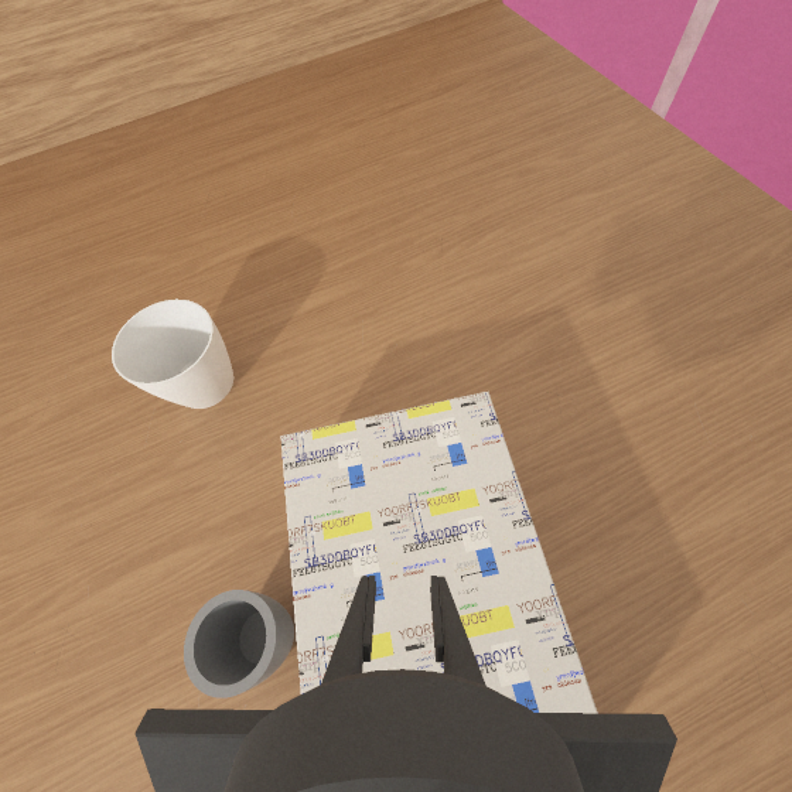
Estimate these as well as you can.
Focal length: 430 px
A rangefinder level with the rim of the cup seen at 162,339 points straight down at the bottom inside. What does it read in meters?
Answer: About 0.055 metres
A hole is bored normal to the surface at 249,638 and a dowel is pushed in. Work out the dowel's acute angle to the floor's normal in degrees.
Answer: About 0 degrees
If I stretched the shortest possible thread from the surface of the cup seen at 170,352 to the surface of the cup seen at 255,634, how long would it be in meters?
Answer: About 0.132 metres
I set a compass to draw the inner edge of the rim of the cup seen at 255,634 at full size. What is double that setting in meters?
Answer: About 0.036 metres
